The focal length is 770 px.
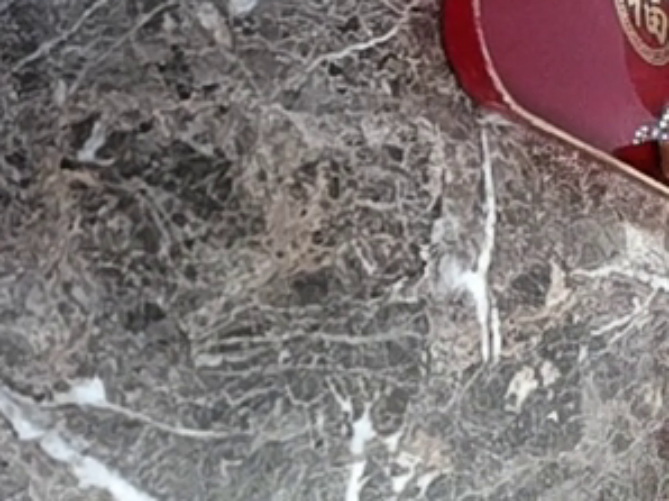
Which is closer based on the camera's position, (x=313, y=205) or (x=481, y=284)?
(x=313, y=205)

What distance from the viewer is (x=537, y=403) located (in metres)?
0.254

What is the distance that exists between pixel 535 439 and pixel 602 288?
0.061 m

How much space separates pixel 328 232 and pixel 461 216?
0.049 m

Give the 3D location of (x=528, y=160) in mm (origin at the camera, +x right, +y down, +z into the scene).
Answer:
(64, -28, 248)

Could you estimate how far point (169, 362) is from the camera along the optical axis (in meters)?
0.175

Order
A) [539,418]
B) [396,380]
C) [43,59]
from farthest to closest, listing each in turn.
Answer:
[539,418] > [396,380] > [43,59]

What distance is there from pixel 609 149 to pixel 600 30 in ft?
0.146

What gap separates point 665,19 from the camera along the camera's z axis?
0.305 metres

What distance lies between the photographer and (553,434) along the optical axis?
260 millimetres

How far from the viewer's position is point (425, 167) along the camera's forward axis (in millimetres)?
220

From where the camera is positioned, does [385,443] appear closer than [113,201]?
No

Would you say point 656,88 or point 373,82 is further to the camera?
point 656,88

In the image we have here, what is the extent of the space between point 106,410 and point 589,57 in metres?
0.206

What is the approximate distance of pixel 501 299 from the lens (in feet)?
0.789

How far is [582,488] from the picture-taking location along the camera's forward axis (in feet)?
0.895

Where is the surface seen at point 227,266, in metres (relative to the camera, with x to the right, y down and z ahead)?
(-0.025, 0.004, 0.183)

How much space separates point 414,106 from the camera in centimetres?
21.8

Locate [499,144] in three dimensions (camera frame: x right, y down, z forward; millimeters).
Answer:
(53, -32, 240)

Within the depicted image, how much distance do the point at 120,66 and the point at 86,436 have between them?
84 mm

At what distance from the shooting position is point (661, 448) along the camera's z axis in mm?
308

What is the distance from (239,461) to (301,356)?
0.031m

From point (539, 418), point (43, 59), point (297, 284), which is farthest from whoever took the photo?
point (539, 418)
